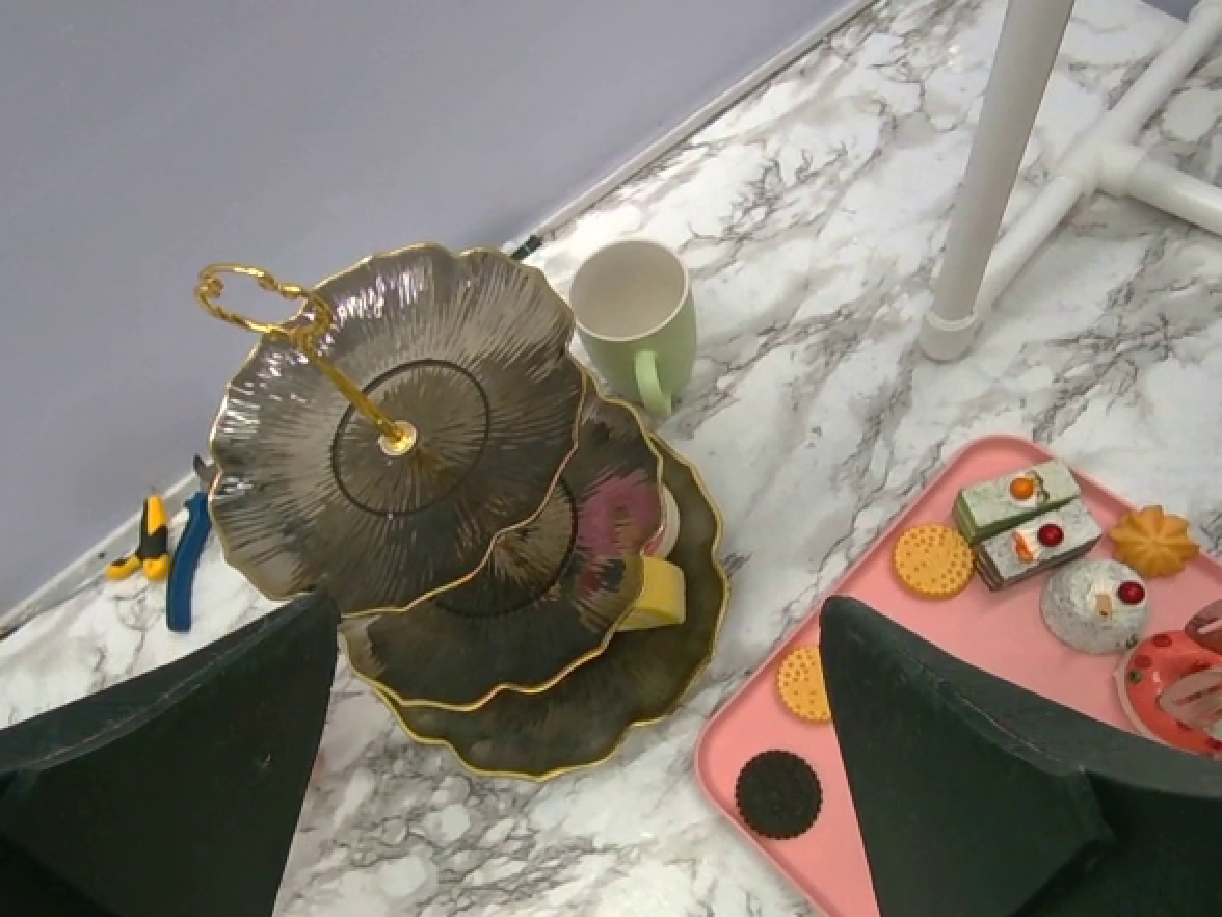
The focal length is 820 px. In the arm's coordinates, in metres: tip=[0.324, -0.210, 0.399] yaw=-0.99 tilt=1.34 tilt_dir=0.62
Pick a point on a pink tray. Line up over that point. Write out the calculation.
Pink tray: pixel (821, 861)
Spot straight below the gripper: (726, 815)
Gap right in the picture ≈ 0.052 m
Gap up in the picture ≈ -0.026 m
Picture right, in the arm's axes = (cos(yaw), sin(yaw)) = (cos(-0.99), sin(-0.99)) = (0.549, -0.836)
Picture up, in the arm's axes = (-sin(yaw), cos(yaw)) = (0.836, 0.549)
Move = gap right × picture right + gap up × picture up = 0.052 × (0.549, -0.836) + (-0.026) × (0.836, 0.549) = (0.007, -0.058) m
New position = tip + move = (0.324, -0.210) + (0.007, -0.058) = (0.331, -0.268) m
Distance to move = √(0.007² + (-0.058)²) = 0.058 m
Lined up to begin with (within 0.02 m)? 0.058 ≥ 0.02, so no
